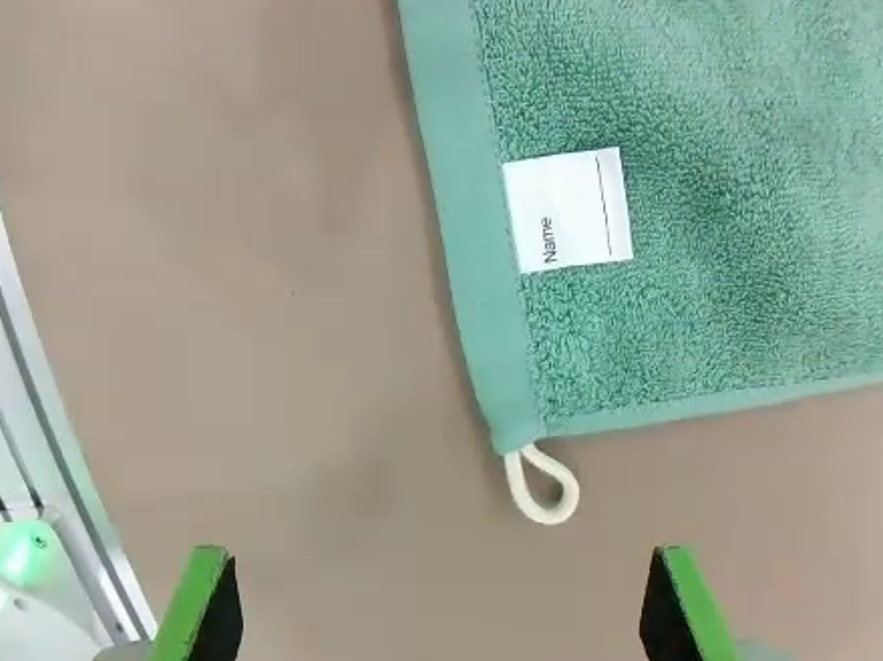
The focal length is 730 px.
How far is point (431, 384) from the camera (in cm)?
21.3
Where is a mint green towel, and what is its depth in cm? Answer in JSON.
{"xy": [813, 61], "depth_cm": 17.0}
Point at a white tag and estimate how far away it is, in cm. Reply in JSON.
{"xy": [568, 205], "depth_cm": 18.8}
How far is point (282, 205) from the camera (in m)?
0.190
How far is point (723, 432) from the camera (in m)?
0.221
